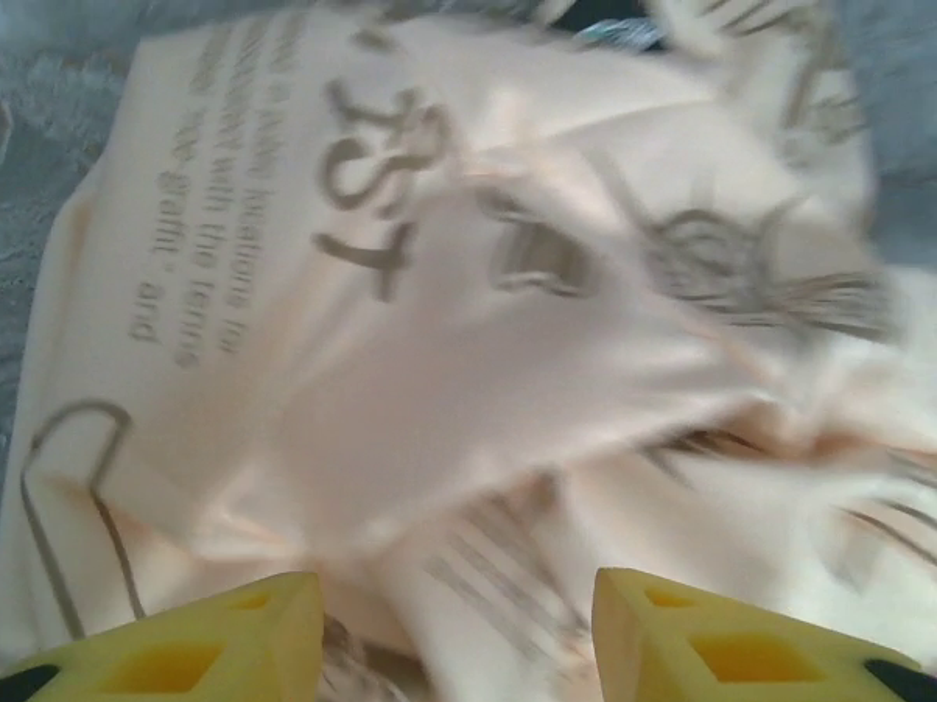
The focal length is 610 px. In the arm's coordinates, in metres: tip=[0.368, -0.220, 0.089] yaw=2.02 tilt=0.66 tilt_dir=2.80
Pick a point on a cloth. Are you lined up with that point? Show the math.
Cloth: pixel (455, 312)
Spot straight below the gripper: (316, 510)
Gap right in the picture: about 0.018 m
Gap up in the picture: about 0.049 m
Picture right, in the arm's axes = (cos(yaw), sin(yaw)) = (cos(2.02), sin(2.02)) = (-0.434, 0.901)
Picture up, in the arm's axes = (-sin(yaw), cos(yaw)) = (-0.901, -0.434)
Move = gap right * picture right + gap up * picture up = 0.018 * (-0.434, 0.901) + 0.049 * (-0.901, -0.434) = (-0.052, -0.005) m
Goal = tip + move = (0.368, -0.220) + (-0.052, -0.005) = (0.316, -0.225) m
Distance to move = sqrt((-0.052)^2 + (-0.005)^2) = 0.052 m
Lined up (within 0.02 m)? 0.052 >= 0.02, so no
